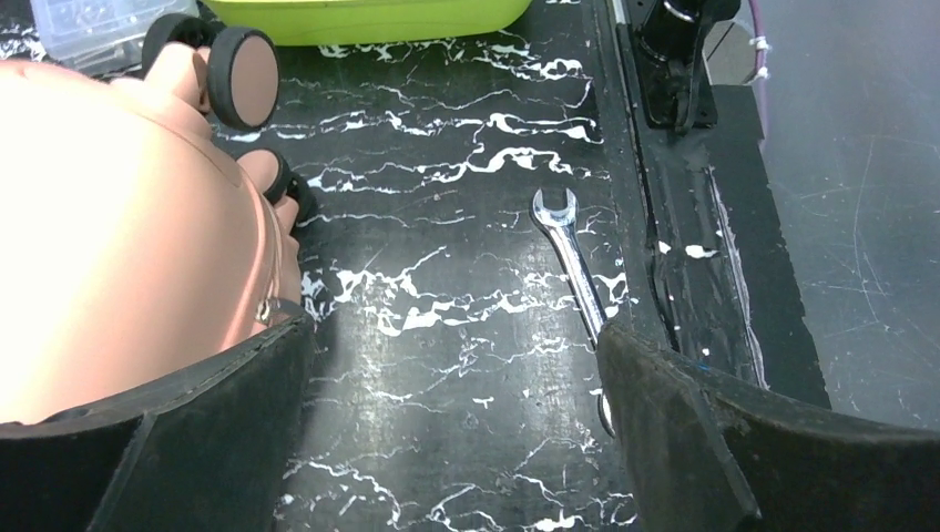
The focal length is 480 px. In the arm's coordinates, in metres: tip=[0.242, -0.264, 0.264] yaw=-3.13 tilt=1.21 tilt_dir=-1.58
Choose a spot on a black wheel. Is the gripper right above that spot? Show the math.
Black wheel: pixel (174, 28)
Where the gripper would land: (441, 395)
Offset right in the picture ~ -0.138 m
Offset up in the picture ~ 0.159 m
Picture right, in the arm's axes = (cos(yaw), sin(yaw)) = (cos(-3.13), sin(-3.13)) = (-1.000, -0.012)
Picture up, in the arm's axes = (-sin(yaw), cos(yaw)) = (0.012, -1.000)
Move = offset right * picture right + offset up * picture up = -0.138 * (-1.000, -0.012) + 0.159 * (0.012, -1.000) = (0.140, -0.157) m
Target = tip + move = (0.242, -0.264) + (0.140, -0.157) = (0.382, -0.421) m
Distance to move = sqrt(0.140**2 + (-0.157)**2) = 0.210 m
Lined up (within 0.02 m)? 0.210 >= 0.02, so no
